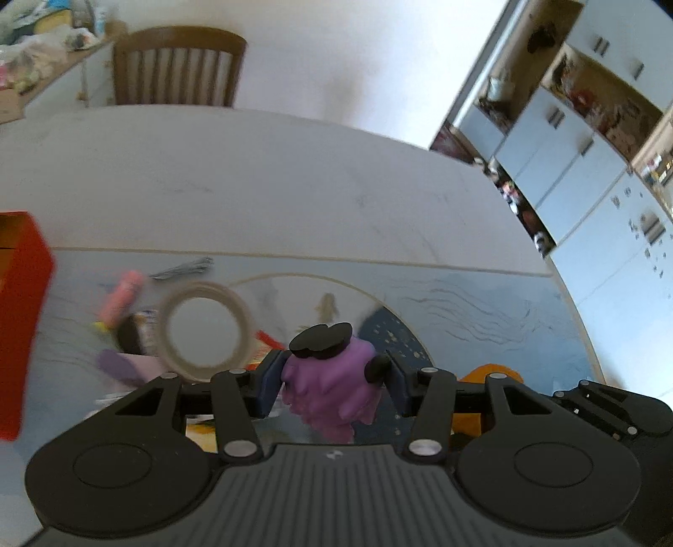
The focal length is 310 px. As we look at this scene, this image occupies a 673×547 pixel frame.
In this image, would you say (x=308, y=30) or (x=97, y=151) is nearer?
(x=97, y=151)

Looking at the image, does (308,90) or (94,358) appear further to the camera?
(308,90)

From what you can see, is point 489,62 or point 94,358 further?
point 489,62

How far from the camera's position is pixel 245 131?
0.408 metres

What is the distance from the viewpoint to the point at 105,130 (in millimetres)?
334

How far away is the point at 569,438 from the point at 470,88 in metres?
3.526

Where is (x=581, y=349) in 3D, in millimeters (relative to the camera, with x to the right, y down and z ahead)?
(386, 107, 365)

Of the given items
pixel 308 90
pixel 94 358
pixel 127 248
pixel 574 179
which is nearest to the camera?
pixel 94 358

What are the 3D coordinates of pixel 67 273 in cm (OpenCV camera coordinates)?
(-24.8, -0.6, 21.6)

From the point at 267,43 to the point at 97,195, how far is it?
2.903 ft

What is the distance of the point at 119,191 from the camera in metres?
0.285

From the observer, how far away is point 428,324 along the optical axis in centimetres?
30.6

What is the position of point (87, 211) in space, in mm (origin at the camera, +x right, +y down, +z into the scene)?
(-265, -74, 257)

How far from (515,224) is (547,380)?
30.2cm

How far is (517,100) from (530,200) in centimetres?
120.6

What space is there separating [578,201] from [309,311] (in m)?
2.149

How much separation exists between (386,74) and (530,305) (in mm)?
1002

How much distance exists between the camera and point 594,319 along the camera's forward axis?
1440mm

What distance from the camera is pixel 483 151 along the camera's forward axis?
245.9cm

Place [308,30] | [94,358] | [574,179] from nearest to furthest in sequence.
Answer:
[94,358] → [308,30] → [574,179]

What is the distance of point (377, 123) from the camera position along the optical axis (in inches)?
45.58

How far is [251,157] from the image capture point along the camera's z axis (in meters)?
0.376

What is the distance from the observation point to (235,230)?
302mm
